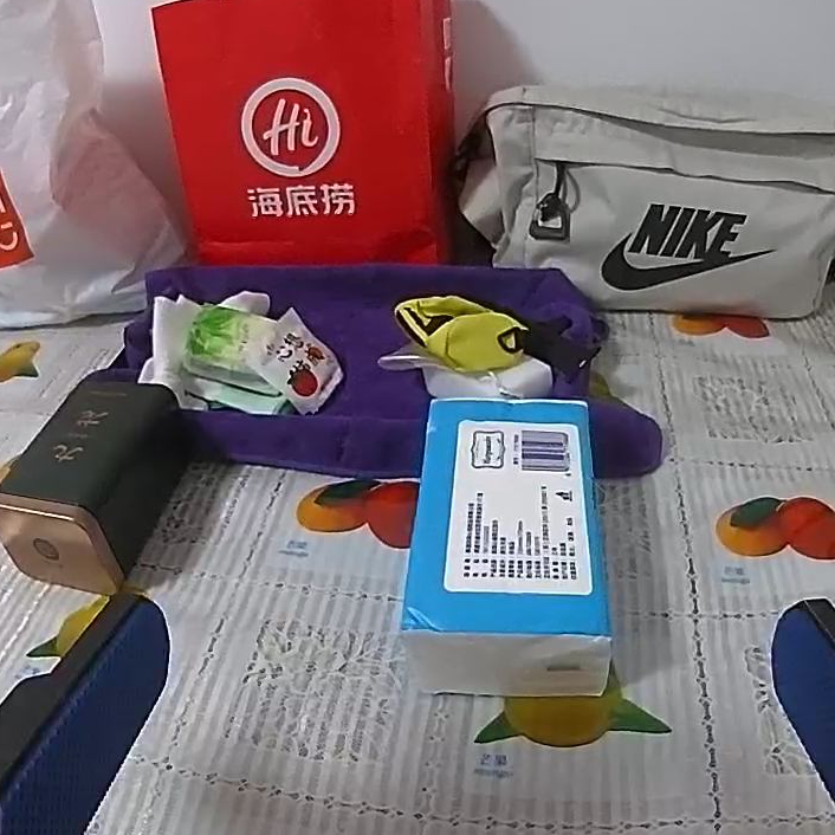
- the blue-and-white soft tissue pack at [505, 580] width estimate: 3.4 inches.
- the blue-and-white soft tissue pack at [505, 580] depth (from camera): 12.1 inches.
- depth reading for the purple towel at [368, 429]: 17.0 inches.
